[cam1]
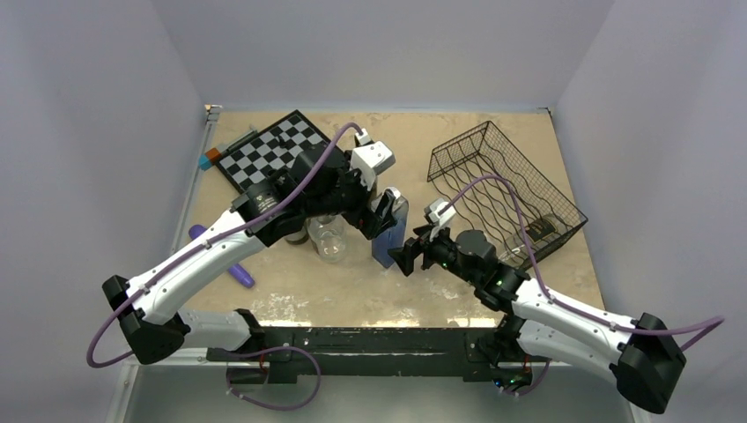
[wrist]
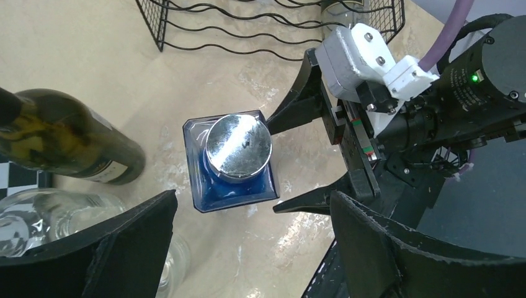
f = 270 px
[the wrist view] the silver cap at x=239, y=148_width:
0.033 m
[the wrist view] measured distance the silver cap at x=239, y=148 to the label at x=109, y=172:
0.254 m
